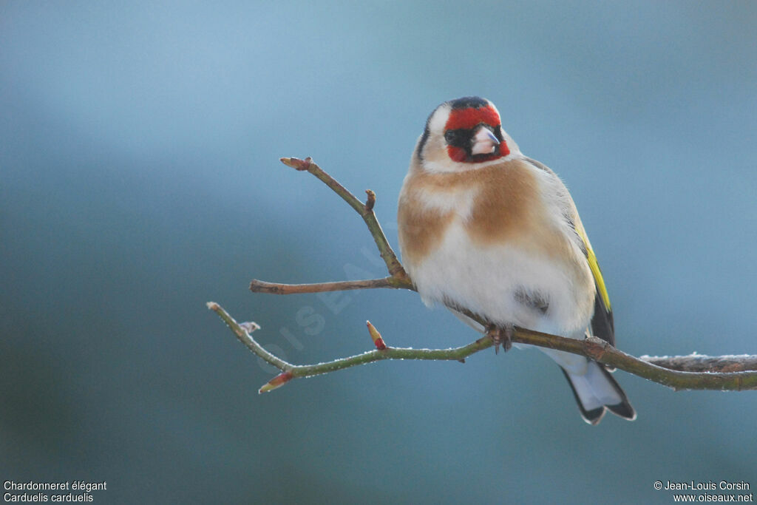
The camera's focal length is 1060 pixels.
Need to know how long the thin branch at pixel (x=324, y=286) is before moving on. Report lengths in cm. Digits only.
Answer:
4.7
Guess how far the thin branch at pixel (x=324, y=286) is from the lens. Report lengths in cm. Digits only.
Answer:
30.9
